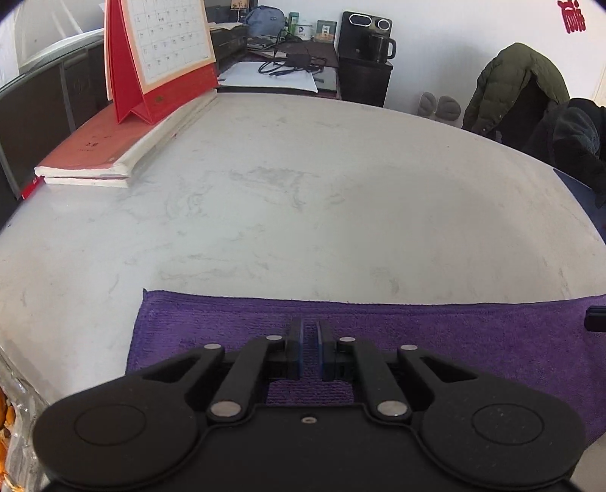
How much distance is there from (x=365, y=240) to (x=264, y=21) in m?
1.582

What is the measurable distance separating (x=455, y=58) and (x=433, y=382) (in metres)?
2.084

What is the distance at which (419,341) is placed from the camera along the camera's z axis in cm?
16.9

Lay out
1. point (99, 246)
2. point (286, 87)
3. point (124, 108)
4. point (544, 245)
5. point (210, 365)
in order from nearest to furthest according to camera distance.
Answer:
point (210, 365) → point (99, 246) → point (544, 245) → point (124, 108) → point (286, 87)

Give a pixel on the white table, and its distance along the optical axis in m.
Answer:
[303,189], 0.263 m

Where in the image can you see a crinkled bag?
(8, 416)

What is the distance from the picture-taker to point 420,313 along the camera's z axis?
7.18 inches

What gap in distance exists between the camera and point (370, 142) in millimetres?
344

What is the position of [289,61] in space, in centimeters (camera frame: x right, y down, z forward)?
(-5.7, -55.3, 64.3)

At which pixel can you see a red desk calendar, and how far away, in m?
(167, 57), 0.258 m

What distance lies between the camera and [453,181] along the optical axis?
1.018 ft

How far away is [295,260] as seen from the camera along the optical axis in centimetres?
20.8

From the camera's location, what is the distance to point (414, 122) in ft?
1.388

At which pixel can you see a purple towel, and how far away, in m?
(417, 333), 0.172 m

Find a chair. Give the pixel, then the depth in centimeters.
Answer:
(519,83), 83.5 centimeters

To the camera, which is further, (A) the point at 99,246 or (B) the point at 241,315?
(A) the point at 99,246

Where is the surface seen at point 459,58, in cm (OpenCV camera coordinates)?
(99.8, -134.7, 132.2)

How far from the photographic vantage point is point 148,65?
23.7cm

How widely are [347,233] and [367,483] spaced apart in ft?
0.670

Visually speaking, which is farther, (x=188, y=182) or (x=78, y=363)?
(x=188, y=182)

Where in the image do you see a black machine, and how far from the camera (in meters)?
(366,57), 1.315 meters

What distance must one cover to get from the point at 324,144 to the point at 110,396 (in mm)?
335

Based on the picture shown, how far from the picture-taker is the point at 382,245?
0.743 ft
